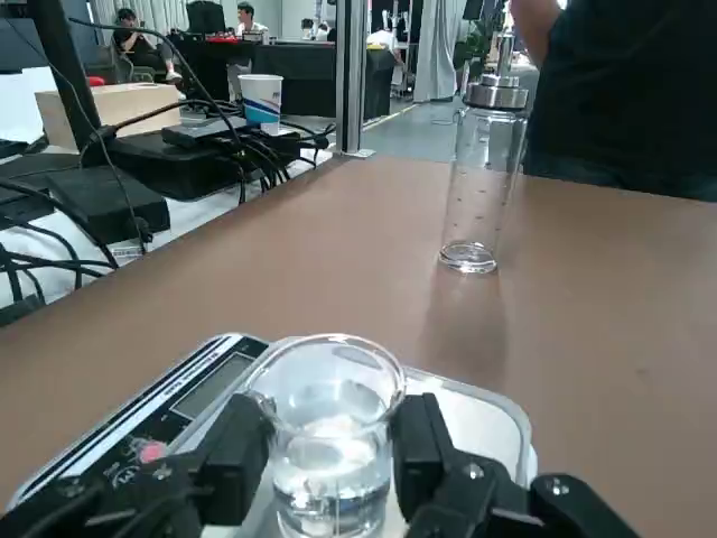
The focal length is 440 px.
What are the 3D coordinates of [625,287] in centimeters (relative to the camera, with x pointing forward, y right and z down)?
(40.4, 24.8, 1.3)

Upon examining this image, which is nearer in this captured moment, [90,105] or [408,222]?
[408,222]

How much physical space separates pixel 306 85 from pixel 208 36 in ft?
4.605

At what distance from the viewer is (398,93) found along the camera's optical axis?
6.838m

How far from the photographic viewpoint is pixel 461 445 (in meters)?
0.198

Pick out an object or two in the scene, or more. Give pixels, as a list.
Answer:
- clear cup (328, 433)
- clear bottle (478, 178)

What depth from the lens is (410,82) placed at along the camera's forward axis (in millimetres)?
6883

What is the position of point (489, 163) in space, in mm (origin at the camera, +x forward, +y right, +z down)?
(370, 109, -95)

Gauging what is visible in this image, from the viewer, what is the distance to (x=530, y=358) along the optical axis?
0.309m

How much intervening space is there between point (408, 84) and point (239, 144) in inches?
273.45

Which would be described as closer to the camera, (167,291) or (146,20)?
(167,291)

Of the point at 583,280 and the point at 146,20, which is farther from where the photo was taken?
the point at 146,20

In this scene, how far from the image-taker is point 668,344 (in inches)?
12.90

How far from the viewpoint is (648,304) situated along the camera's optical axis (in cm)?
37.9

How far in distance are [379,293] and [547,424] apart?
0.567 ft

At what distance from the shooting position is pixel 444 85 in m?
6.895

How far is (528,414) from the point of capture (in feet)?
0.862

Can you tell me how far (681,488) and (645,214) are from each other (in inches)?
18.04
